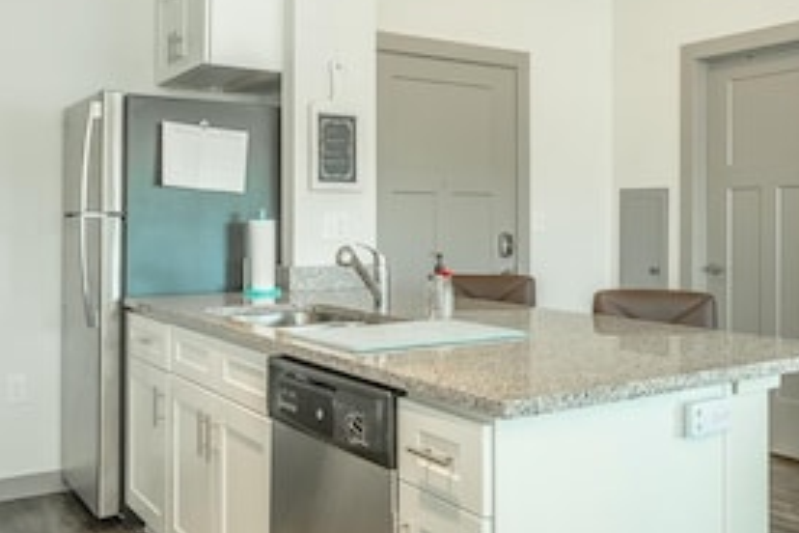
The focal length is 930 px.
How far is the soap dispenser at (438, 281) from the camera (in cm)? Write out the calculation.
Edges: (438, 251), (442, 319)
Real size ≈ 20.3 cm
Apparent size = √((442 − 438)² + (319 − 251)²) = 68 px
Distance from the camera = focal length × real size ÷ apparent size = 930 × 20.3 ÷ 68 = 277.6 cm
